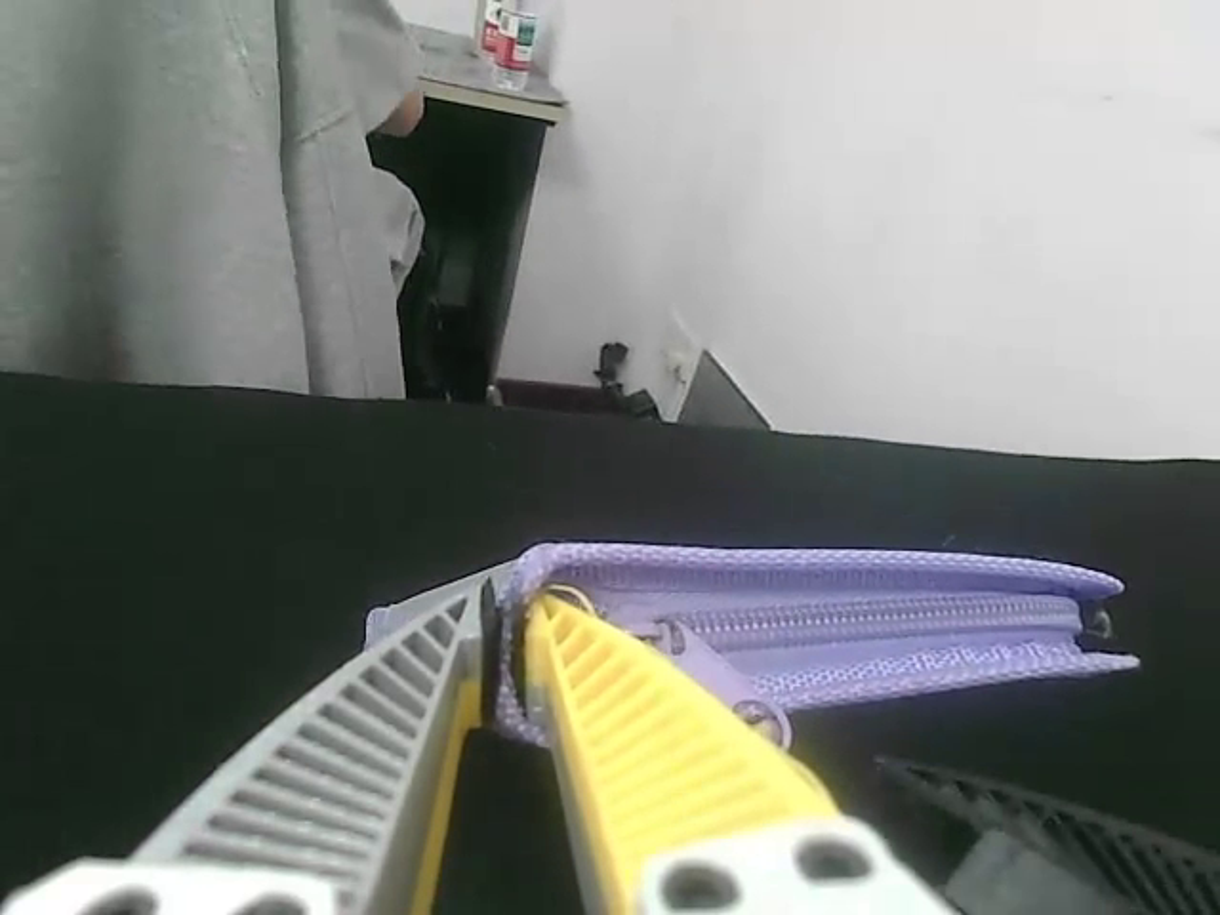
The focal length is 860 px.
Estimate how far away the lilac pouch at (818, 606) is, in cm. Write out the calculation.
Actual size ≈ 3.3 cm
Endpoints: (817, 706), (819, 550)
Size in the image = √((819 - 817)² + (706 - 550)²) = 156 px
Distance from the camera = focal length · actual size / size in the image = 860 · 3.3 / 156 = 18.2 cm
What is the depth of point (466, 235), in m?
2.062
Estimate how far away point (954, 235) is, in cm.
110.1
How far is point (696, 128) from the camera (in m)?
1.775
